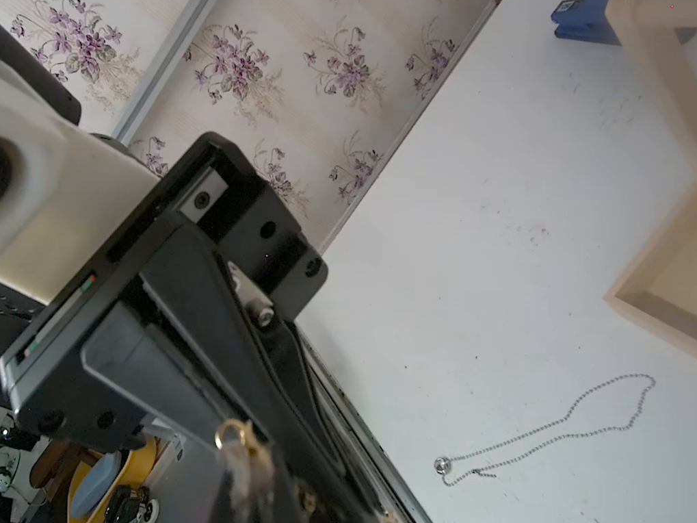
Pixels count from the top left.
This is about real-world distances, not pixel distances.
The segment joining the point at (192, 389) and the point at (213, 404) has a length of 7 mm.
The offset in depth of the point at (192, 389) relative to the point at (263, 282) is -26 mm.
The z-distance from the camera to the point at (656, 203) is 525 mm.
